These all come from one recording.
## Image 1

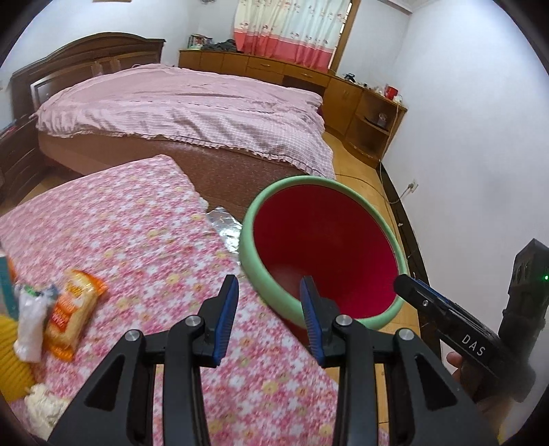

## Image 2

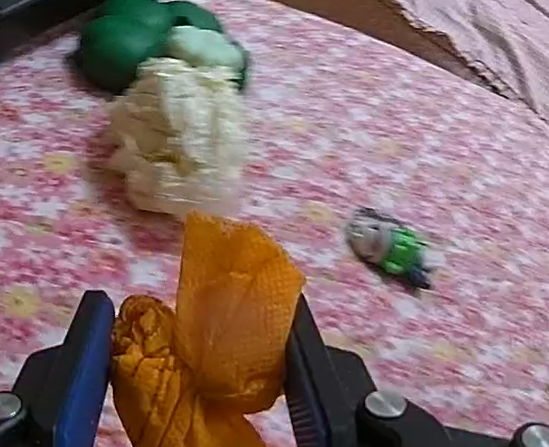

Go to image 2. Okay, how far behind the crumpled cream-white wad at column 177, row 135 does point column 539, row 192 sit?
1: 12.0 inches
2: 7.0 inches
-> 2
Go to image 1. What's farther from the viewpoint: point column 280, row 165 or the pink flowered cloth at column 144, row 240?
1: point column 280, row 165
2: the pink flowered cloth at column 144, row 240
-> 1
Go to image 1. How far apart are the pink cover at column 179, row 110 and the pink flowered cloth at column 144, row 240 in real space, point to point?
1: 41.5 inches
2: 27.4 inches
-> 2
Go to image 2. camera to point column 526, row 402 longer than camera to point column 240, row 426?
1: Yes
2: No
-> 1
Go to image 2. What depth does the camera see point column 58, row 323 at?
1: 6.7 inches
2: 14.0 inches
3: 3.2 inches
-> 1
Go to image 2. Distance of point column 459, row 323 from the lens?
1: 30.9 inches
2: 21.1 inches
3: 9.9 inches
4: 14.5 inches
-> 3
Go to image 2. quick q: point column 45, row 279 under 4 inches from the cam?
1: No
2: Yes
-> 1
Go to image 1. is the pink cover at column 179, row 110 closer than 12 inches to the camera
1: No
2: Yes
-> 1
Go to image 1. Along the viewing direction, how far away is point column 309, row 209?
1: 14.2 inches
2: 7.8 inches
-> 1
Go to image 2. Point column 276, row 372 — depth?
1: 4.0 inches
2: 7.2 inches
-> 1
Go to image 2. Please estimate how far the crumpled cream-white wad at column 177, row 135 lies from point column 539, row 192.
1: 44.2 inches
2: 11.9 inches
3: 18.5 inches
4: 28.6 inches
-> 2
